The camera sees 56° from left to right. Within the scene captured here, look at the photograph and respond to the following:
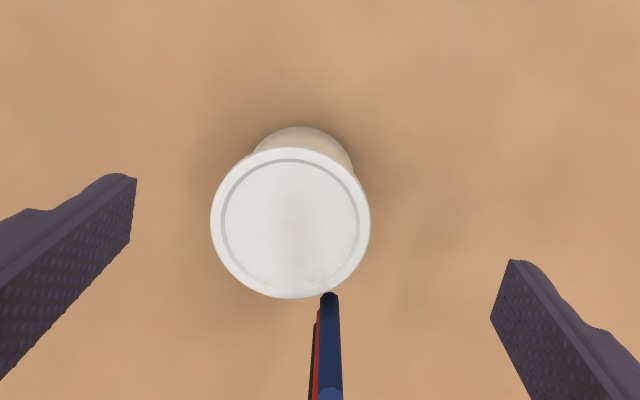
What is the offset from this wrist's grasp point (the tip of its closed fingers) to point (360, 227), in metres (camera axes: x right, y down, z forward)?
(0.019, -0.005, 0.067)

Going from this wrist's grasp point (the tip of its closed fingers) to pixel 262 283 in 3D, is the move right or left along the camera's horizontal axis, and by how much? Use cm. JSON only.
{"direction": "left", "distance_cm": 2.7}

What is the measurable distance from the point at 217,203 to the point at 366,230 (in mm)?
69

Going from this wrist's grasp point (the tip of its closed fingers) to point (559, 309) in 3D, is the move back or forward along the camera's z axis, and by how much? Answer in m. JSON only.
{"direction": "back", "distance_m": 0.038}

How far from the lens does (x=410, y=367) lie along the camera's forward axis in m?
0.39

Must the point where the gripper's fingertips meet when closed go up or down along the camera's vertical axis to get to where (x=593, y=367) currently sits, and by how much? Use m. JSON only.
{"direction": "down", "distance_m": 0.022}

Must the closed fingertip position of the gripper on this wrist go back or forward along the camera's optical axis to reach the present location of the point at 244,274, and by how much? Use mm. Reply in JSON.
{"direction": "forward", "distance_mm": 75}

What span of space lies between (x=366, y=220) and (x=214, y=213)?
0.07 metres

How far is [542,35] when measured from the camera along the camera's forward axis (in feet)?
1.08

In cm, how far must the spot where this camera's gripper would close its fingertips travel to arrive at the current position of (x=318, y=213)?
6.8

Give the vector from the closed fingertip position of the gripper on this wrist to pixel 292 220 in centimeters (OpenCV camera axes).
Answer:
(-1.2, -0.8, 6.8)

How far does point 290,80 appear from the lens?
0.34 meters

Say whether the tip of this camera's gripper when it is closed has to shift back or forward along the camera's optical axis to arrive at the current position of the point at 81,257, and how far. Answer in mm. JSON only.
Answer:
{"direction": "back", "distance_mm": 47}

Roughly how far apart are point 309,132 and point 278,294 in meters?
0.09

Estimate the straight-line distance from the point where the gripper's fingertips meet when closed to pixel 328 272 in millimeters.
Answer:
77

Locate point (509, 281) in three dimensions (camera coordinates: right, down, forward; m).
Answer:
(0.063, 0.027, 0.200)

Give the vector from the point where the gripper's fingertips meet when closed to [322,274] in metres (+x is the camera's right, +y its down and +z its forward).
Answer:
(0.002, 0.018, 0.076)

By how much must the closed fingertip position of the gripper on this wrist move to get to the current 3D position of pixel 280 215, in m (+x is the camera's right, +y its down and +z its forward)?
(-0.018, -0.010, 0.068)

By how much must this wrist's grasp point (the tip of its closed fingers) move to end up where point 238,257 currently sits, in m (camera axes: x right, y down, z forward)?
(-0.038, 0.010, 0.074)

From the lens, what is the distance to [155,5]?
32.9cm
